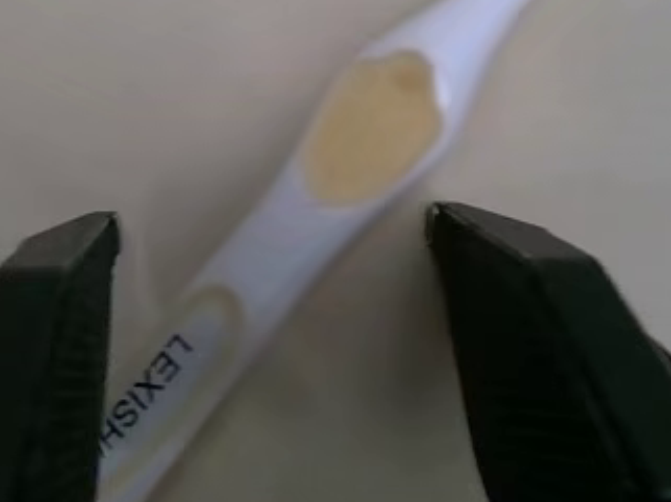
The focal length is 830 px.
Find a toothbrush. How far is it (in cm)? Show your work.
Location: (379, 113)
Edge pixels: (365, 51), (461, 124)
Apparent size = √((461 − 365)² + (124 − 51)²) = 121 px
True size ≈ 1.5 cm
Distance = focal length × true size ÷ apparent size = 830 × 1.5 ÷ 121 = 10.3 cm
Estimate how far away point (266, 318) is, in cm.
9.8
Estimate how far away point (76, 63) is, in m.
0.12
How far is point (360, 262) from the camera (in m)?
0.10
